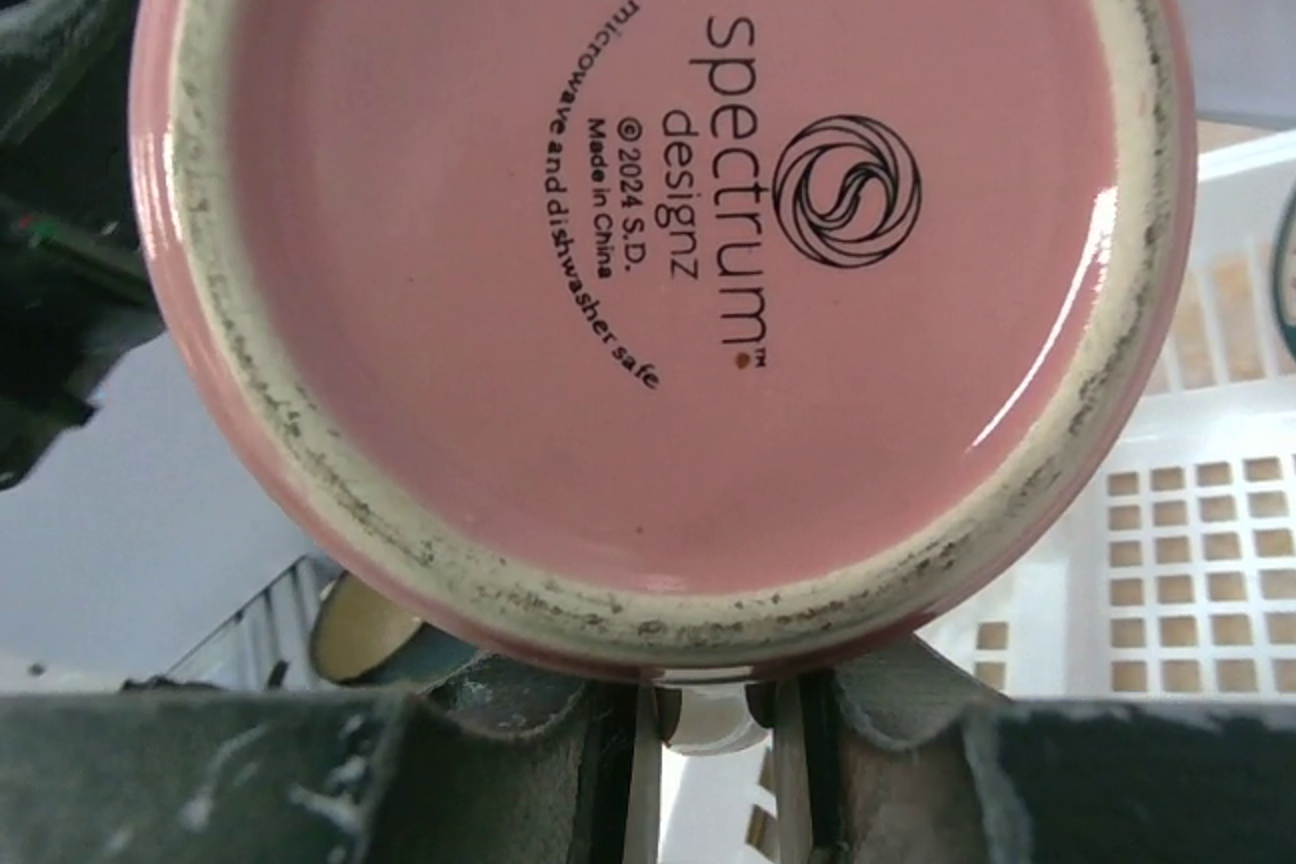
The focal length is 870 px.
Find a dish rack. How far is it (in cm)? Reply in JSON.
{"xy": [1291, 557], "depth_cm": 35.5}
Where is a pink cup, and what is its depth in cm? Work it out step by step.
Position in the image: (667, 221)
Edge pixels: (163, 303), (1173, 303)
Size in pixels = 1173 − 163 = 1010 px
Real size ≈ 7.4 cm
Depth = focal length × real size / size in pixels = 870 × 7.4 / 1010 = 6.4 cm
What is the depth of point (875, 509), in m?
0.067
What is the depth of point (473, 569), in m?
0.063
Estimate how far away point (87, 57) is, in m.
0.127
